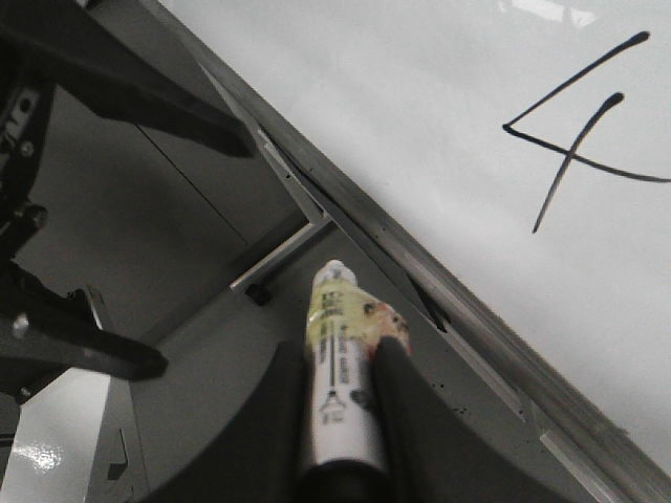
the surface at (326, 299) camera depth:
5.2 in
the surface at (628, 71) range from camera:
7.6 in
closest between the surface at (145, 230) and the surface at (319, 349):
the surface at (319, 349)
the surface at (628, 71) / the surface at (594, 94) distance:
0.6 in
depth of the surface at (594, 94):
8.1 in
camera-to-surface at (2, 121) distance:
6.4 in
